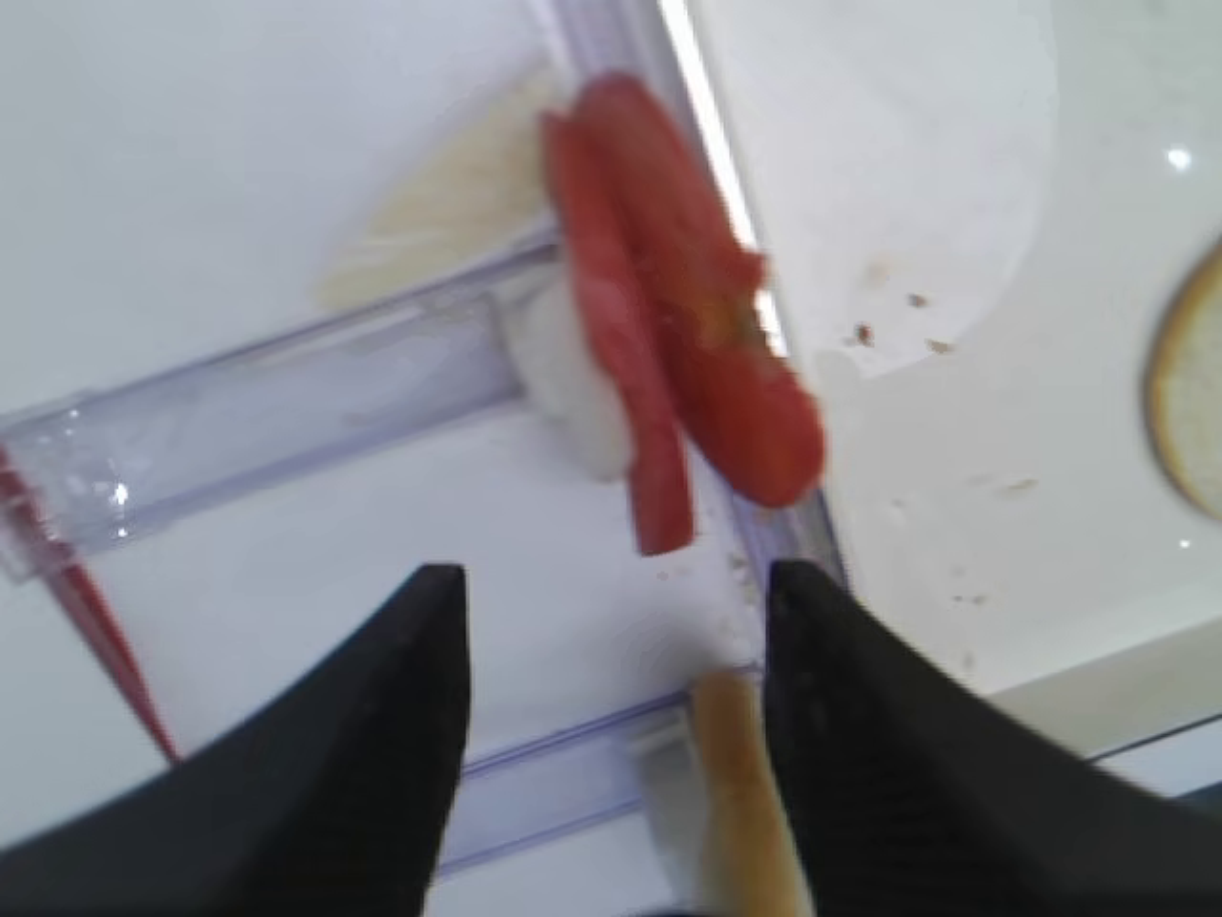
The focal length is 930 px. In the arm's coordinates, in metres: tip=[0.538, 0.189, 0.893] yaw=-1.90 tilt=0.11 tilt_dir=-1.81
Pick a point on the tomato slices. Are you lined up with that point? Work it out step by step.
Tomato slices: at (678, 392)
Going straight down, the gripper lands at: (576, 434)
Gap right in the picture ≈ 0.020 m
Gap up in the picture ≈ 0.008 m
Picture right, in the arm's axes = (cos(yaw), sin(yaw)) = (cos(-1.90), sin(-1.90)) = (-0.323, -0.946)
Picture up, in the arm's axes = (-sin(yaw), cos(yaw)) = (0.946, -0.323)
Move = gap right × picture right + gap up × picture up = 0.020 × (-0.323, -0.946) + 0.008 × (0.946, -0.323) = (0.001, -0.022) m
Goal = tip + move = (0.538, 0.189) + (0.001, -0.022) = (0.539, 0.167) m
Length of the move = √(0.001² + (-0.022)²) = 0.022 m
Lined up (within 0.02 m)? 0.022 ≥ 0.02, so no
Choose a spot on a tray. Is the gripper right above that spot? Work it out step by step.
Tray: at (898, 249)
Going straight down, the gripper lands at: (576, 434)
Gap right in the picture ≈ 0.082 m
Gap up in the picture ≈ 0.026 m
Picture right, in the arm's axes = (cos(yaw), sin(yaw)) = (cos(-1.90), sin(-1.90)) = (-0.323, -0.946)
Picture up, in the arm's axes = (-sin(yaw), cos(yaw)) = (0.946, -0.323)
Move = gap right × picture right + gap up × picture up = 0.082 × (-0.323, -0.946) + 0.026 × (0.946, -0.323) = (-0.002, -0.086) m
Goal = tip + move = (0.538, 0.189) + (-0.002, -0.086) = (0.536, 0.103) m
Length of the move = √((-0.002)² + (-0.086)²) = 0.086 m
Lined up (within 0.02 m)? 0.086 ≥ 0.02, so no
